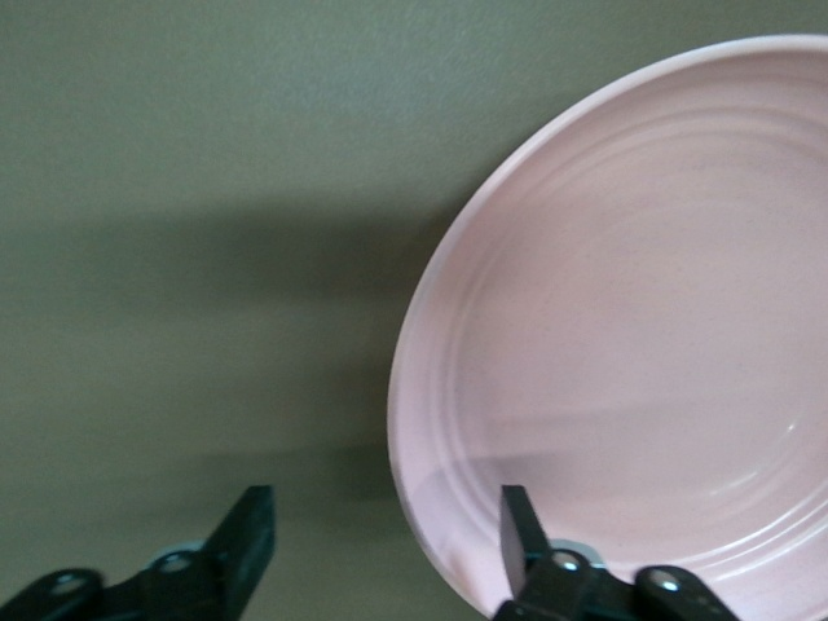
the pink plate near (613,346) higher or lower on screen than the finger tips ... higher
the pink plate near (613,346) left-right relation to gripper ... right
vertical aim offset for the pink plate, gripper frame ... up: 5.3 centimeters
